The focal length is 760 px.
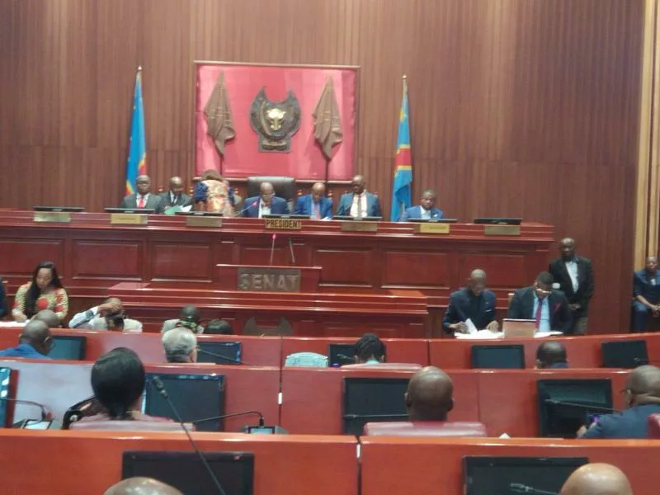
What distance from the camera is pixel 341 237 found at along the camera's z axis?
25.3ft

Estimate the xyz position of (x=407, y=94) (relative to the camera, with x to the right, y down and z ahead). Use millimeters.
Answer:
(1025, -2033, 10070)

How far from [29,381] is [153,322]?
3.16m

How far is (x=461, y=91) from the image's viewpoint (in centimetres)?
1014

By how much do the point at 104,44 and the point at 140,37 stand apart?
1.59ft

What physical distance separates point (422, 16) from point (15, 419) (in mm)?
8187

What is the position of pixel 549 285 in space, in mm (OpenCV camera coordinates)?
(1925, 337, 6664)

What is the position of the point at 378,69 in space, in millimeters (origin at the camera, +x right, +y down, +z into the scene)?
(645, -2374, 10125)

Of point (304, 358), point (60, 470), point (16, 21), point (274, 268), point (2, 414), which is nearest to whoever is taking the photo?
point (60, 470)

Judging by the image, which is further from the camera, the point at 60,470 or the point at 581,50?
the point at 581,50

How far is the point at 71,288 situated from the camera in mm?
7605

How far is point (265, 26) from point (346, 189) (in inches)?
95.5

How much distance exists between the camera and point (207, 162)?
1012 centimetres

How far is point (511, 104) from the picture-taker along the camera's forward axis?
10.1 m

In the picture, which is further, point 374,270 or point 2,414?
point 374,270

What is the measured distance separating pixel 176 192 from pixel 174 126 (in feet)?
4.91

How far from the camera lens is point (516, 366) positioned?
462cm

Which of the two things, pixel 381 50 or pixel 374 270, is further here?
pixel 381 50

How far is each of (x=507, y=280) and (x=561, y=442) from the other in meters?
5.84

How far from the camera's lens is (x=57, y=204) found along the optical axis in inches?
396

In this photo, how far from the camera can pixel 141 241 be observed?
25.1ft

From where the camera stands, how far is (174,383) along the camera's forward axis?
3404 mm

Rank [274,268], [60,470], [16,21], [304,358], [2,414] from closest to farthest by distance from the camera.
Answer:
[60,470] → [2,414] → [304,358] → [274,268] → [16,21]
